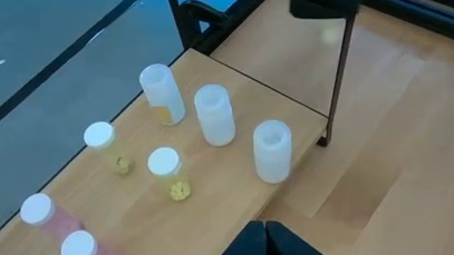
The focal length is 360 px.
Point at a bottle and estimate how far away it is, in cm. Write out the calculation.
Position in the image: (213, 108)
Edge pixels: (199, 119), (233, 111)
Size in the image = √((233 - 199)² + (119 - 111)²) = 35 px
Physical size ≈ 3.2 cm
Distance = focal length × physical size / size in the image = 360 × 3.2 / 35 = 32.9 cm
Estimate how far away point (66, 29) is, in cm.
187.2
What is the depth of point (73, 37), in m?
1.839
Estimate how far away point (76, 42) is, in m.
1.817
